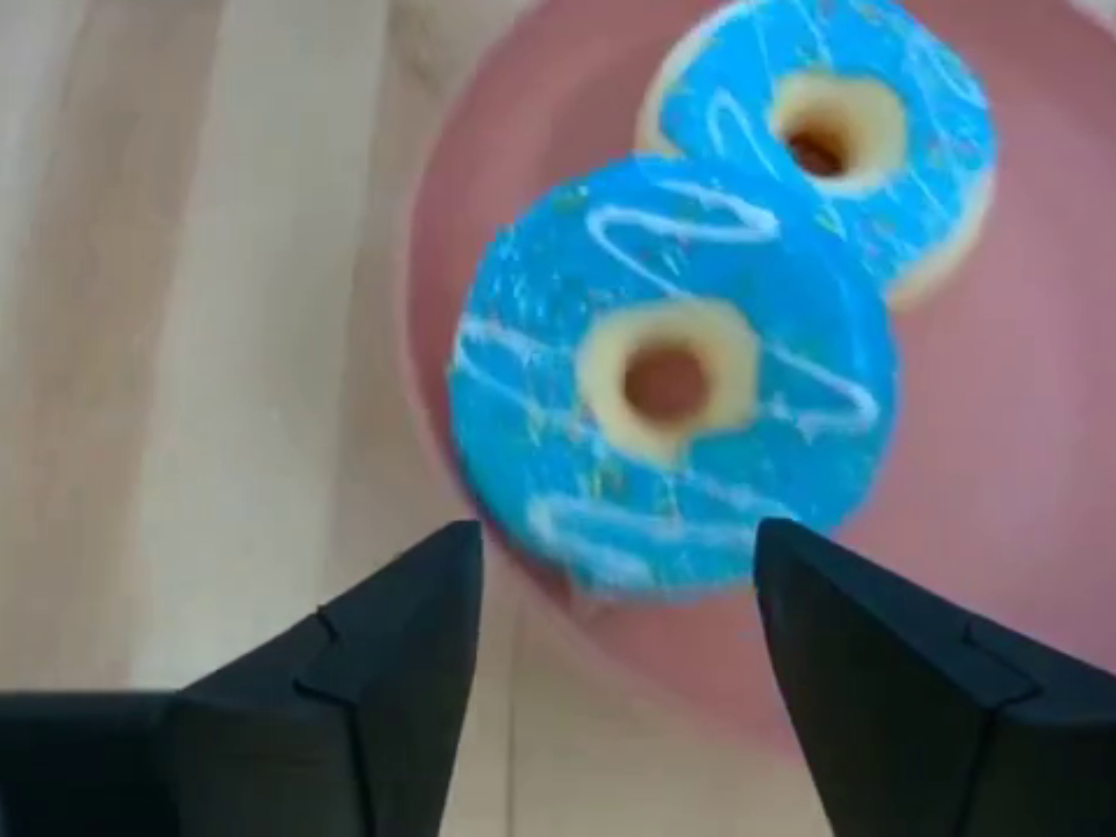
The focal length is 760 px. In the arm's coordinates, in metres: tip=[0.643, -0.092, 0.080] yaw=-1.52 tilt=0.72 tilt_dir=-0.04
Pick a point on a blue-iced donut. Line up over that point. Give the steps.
Blue-iced donut: at (668, 259)
Spot straight below the gripper: (607, 580)
Error right in the image ≈ 0.010 m
Error up in the image ≈ 0.052 m
Image right, in the arm's axes = (cos(yaw), sin(yaw)) = (cos(-1.52), sin(-1.52)) = (0.051, -0.999)
Image up, in the arm's axes = (-sin(yaw), cos(yaw)) = (0.999, 0.051)
Move = error right × image right + error up × image up = 0.010 × (0.051, -0.999) + 0.052 × (0.999, 0.051) = (0.052, -0.007) m
New position = tip + move = (0.643, -0.092) + (0.052, -0.007) = (0.695, -0.099) m
Length of the move = √(0.052² + (-0.007)²) = 0.052 m
Lined up before moving (within 0.02 m)? 0.052 ≥ 0.02, so no
